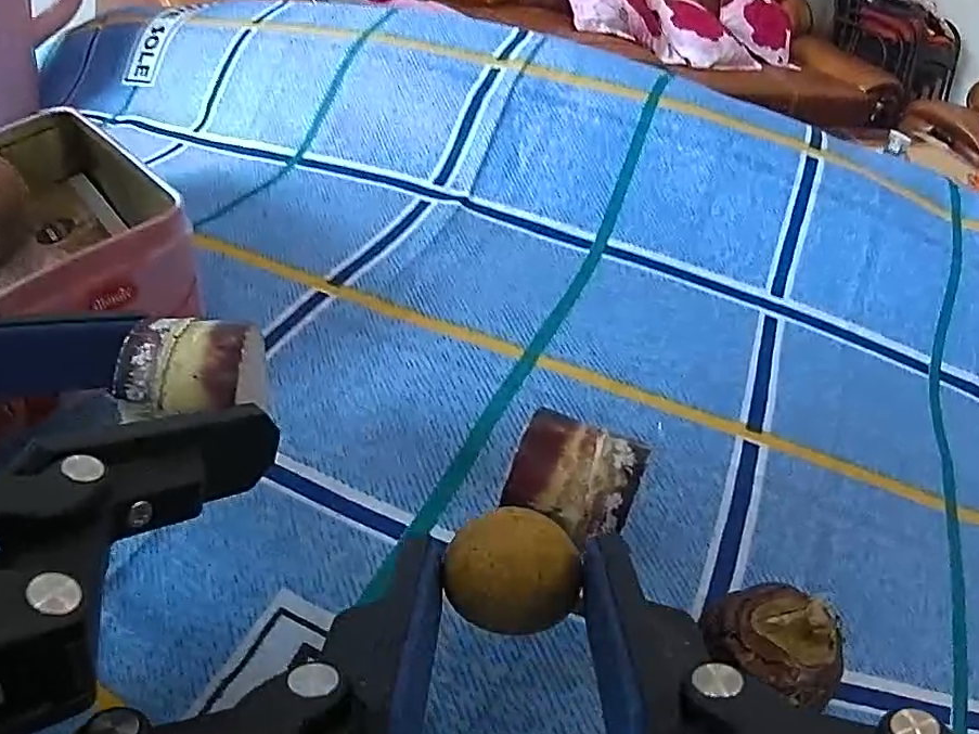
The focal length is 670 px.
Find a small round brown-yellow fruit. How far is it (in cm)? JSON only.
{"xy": [513, 571], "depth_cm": 11.5}
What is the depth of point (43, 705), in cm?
5.7
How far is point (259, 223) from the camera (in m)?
0.265
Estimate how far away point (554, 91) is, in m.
0.292
